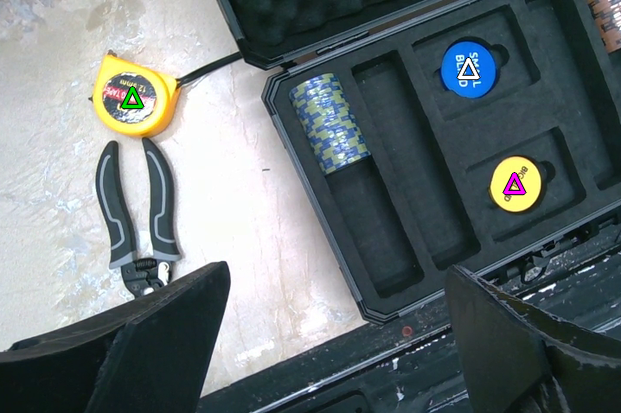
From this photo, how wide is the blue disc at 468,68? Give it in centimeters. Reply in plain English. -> Looks like 5.0 centimetres.
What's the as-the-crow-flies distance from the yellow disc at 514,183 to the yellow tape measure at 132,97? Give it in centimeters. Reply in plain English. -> About 32.3 centimetres apart.
